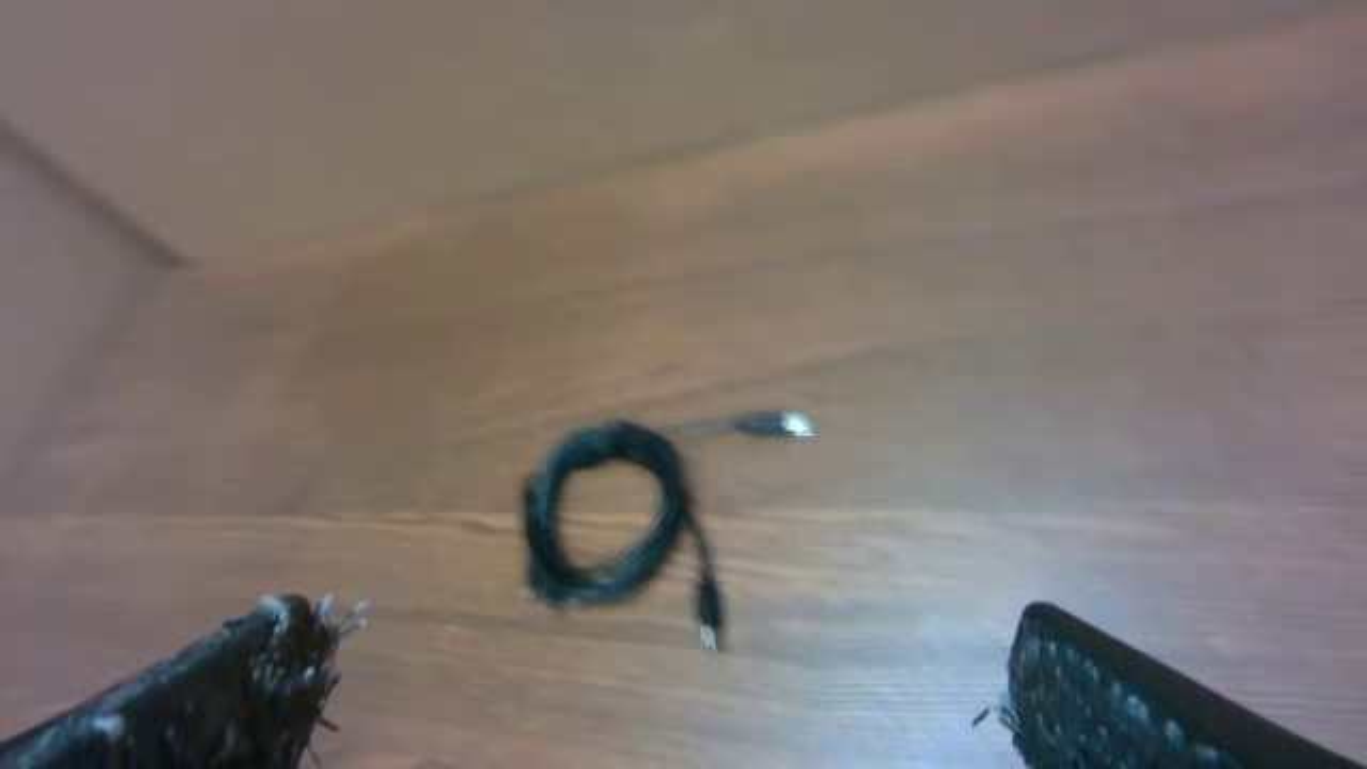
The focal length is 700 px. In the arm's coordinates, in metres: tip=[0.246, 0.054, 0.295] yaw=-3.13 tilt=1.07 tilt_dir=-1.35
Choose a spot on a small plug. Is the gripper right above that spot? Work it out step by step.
Small plug: pixel (765, 424)
Going straight down, the gripper lands: below the picture
Gap right in the picture ~ -0.054 m
Gap up in the picture ~ 0.220 m
Picture right, in the arm's axes = (cos(yaw), sin(yaw)) = (cos(-3.13), sin(-3.13)) = (-1.000, -0.012)
Picture up, in the arm's axes = (-sin(yaw), cos(yaw)) = (0.012, -1.000)
Move = gap right * picture right + gap up * picture up = -0.054 * (-1.000, -0.012) + 0.220 * (0.012, -1.000) = (0.057, -0.219) m
New position = tip + move = (0.246, 0.054) + (0.057, -0.219) = (0.303, -0.165) m
Distance to move = sqrt(0.057**2 + (-0.219)**2) = 0.226 m
Lined up (within 0.02 m)? 0.226 >= 0.02, so no
